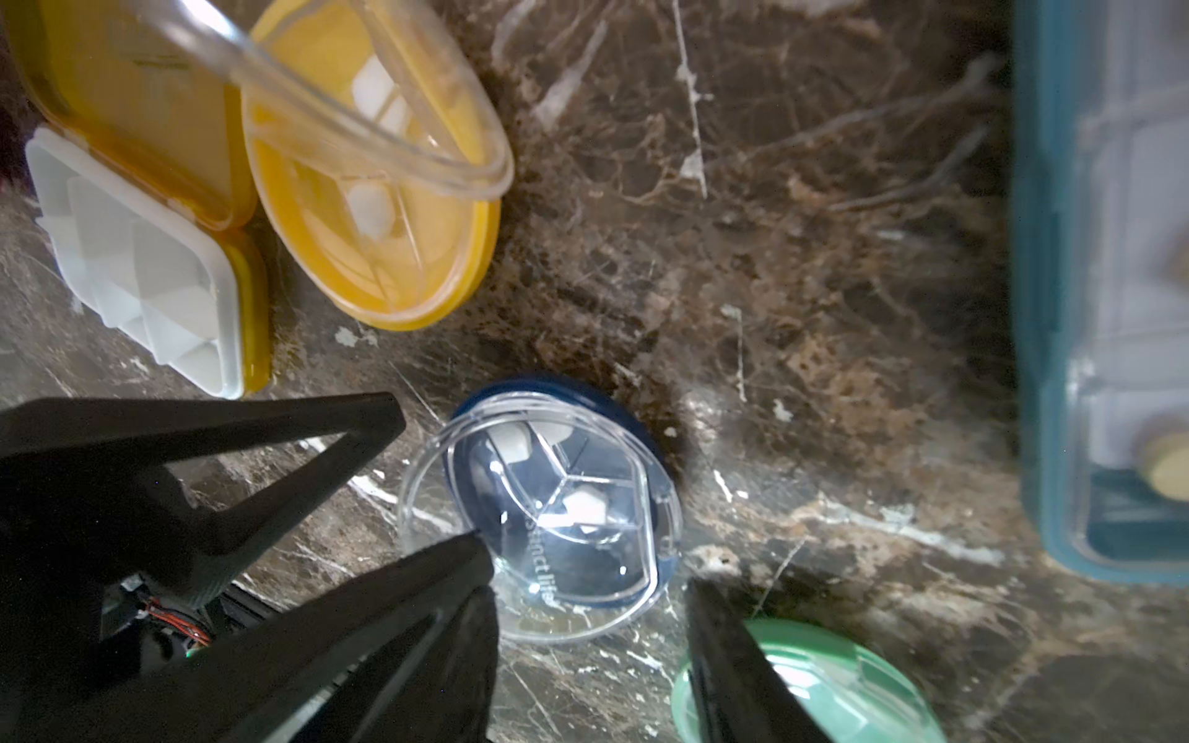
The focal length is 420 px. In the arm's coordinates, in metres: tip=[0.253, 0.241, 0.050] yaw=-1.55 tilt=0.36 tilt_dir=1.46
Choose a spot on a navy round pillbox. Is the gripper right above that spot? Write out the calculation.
Navy round pillbox: pixel (564, 496)
Going straight down, the gripper lands at: (631, 516)
Offset right in the image: about -0.022 m
Offset up in the image: about -0.002 m
Image right, in the arm's axes = (cos(yaw), sin(yaw)) = (cos(-1.55), sin(-1.55)) = (0.021, -1.000)
Image up, in the arm's axes = (-sin(yaw), cos(yaw)) = (1.000, 0.021)
Move = offset right * image right + offset up * image up = -0.022 * (0.021, -1.000) + (-0.002) * (1.000, 0.021) = (-0.002, 0.022) m
New position = tip + move = (0.253, 0.241) + (-0.002, 0.022) = (0.251, 0.263) m
Distance to move = sqrt((-0.002)^2 + 0.022^2) = 0.022 m
Lined up (within 0.02 m)? 0.022 >= 0.02, so no
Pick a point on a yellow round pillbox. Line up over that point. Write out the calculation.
Yellow round pillbox: pixel (379, 193)
Going straight down, the gripper lands at: (631, 516)
Offset right in the image: about -0.074 m
Offset up in the image: about 0.080 m
Image right, in the arm's axes = (cos(yaw), sin(yaw)) = (cos(-1.55), sin(-1.55)) = (0.021, -1.000)
Image up, in the arm's axes = (-sin(yaw), cos(yaw)) = (1.000, 0.021)
Move = offset right * image right + offset up * image up = -0.074 * (0.021, -1.000) + 0.080 * (1.000, 0.021) = (0.078, 0.076) m
New position = tip + move = (0.253, 0.241) + (0.078, 0.076) = (0.331, 0.317) m
Distance to move = sqrt(0.078^2 + 0.076^2) = 0.109 m
Lined up already (within 0.02 m)? 0.109 >= 0.02, so no
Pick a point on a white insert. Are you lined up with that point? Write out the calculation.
White insert: pixel (147, 256)
Going straight down, the gripper lands at: (631, 516)
Offset right in the image: about -0.174 m
Offset up in the image: about 0.060 m
Image right, in the arm's axes = (cos(yaw), sin(yaw)) = (cos(-1.55), sin(-1.55)) = (0.021, -1.000)
Image up, in the arm's axes = (-sin(yaw), cos(yaw)) = (1.000, 0.021)
Move = offset right * image right + offset up * image up = -0.174 * (0.021, -1.000) + 0.060 * (1.000, 0.021) = (0.056, 0.175) m
New position = tip + move = (0.253, 0.241) + (0.056, 0.175) = (0.309, 0.416) m
Distance to move = sqrt(0.056^2 + 0.175^2) = 0.184 m
Lined up (within 0.02 m)? 0.184 >= 0.02, so no
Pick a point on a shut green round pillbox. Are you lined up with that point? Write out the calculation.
Shut green round pillbox: pixel (836, 682)
Going straight down, the gripper lands at: (631, 516)
Offset right in the image: about 0.058 m
Offset up in the image: about -0.028 m
Image right, in the arm's axes = (cos(yaw), sin(yaw)) = (cos(-1.55), sin(-1.55)) = (0.021, -1.000)
Image up, in the arm's axes = (-sin(yaw), cos(yaw)) = (1.000, 0.021)
Move = offset right * image right + offset up * image up = 0.058 * (0.021, -1.000) + (-0.028) * (1.000, 0.021) = (-0.027, -0.059) m
New position = tip + move = (0.253, 0.241) + (-0.027, -0.059) = (0.226, 0.182) m
Distance to move = sqrt((-0.027)^2 + (-0.059)^2) = 0.065 m
Lined up (within 0.02 m)? 0.065 >= 0.02, so no
